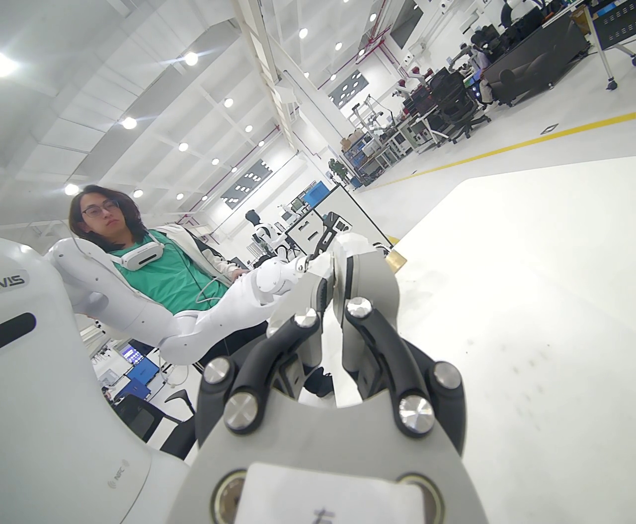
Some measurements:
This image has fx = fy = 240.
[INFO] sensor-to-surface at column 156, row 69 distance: 305 cm.
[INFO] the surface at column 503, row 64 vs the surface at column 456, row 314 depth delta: 279 cm.
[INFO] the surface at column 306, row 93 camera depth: 509 cm.
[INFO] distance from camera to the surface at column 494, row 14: 294 cm.
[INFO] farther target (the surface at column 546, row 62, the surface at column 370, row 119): The surface at column 370, row 119.
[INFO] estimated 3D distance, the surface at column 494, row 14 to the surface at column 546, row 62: 101 cm.
